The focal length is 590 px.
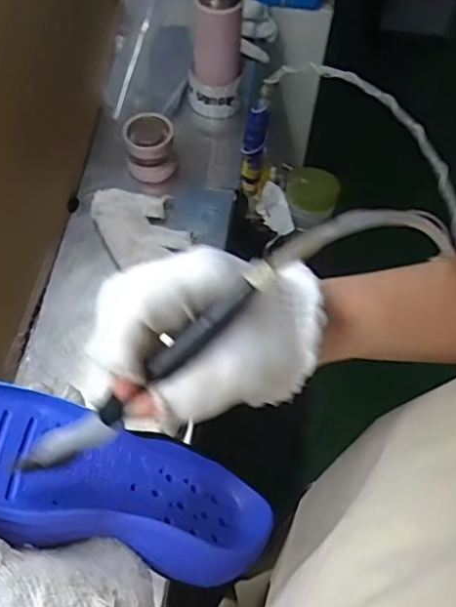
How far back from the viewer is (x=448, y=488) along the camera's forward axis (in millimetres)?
245

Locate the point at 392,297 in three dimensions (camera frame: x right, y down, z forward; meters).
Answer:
(0.092, -0.003, 0.334)

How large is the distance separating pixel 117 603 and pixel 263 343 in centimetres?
14.9

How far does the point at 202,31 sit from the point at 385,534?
2.350ft

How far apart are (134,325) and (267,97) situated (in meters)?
0.50

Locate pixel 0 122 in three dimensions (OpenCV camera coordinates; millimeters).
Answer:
(-251, -198, 646)

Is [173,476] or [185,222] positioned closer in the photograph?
[173,476]

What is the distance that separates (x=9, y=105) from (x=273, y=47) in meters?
0.58

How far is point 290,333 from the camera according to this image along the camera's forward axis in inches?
11.44

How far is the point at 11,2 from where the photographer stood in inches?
23.33

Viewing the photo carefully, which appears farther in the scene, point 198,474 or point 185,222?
point 185,222

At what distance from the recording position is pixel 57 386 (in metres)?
0.68

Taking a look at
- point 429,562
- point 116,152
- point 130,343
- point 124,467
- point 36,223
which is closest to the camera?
point 429,562

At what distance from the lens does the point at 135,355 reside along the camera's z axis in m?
0.27

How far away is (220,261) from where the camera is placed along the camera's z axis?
0.29 m

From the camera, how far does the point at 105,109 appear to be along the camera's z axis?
0.89 meters

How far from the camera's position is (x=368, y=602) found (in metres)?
0.24

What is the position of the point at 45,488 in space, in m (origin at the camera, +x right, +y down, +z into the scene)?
(-0.099, 0.100, 0.308)

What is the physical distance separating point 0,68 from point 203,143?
35.0 centimetres

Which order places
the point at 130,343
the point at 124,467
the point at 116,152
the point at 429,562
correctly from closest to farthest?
the point at 429,562
the point at 130,343
the point at 124,467
the point at 116,152

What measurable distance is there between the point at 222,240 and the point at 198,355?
1.752 feet

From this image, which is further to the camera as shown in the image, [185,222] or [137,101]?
[137,101]

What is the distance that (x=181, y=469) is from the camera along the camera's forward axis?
0.38m
